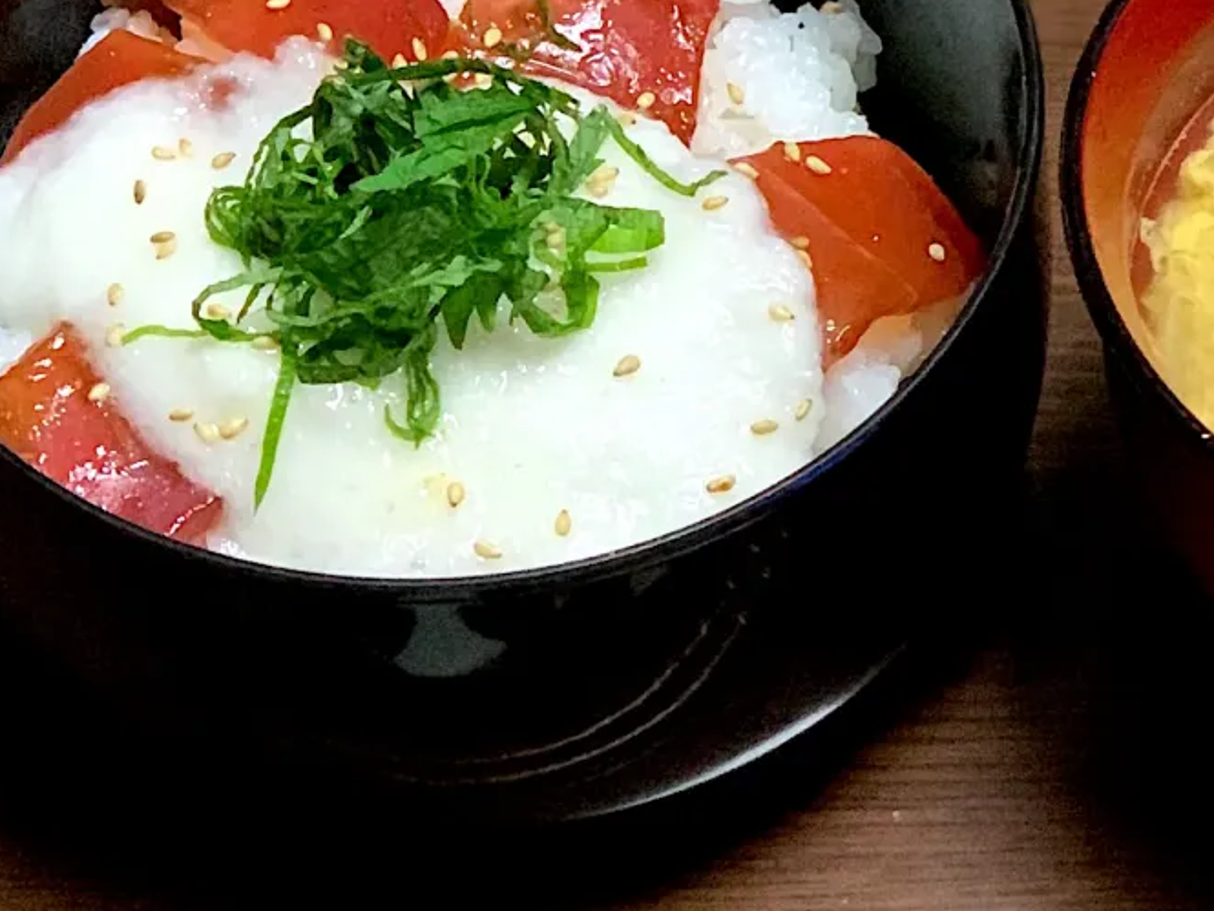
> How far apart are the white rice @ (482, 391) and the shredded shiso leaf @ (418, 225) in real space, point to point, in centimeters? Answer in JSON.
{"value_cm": 1.8}
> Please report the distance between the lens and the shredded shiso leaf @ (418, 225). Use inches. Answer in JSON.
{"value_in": 13.0}
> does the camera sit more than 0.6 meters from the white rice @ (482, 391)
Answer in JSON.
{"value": false}
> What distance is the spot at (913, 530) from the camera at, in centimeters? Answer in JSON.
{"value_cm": 31.9}
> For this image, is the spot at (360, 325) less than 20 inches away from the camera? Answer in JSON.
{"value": true}
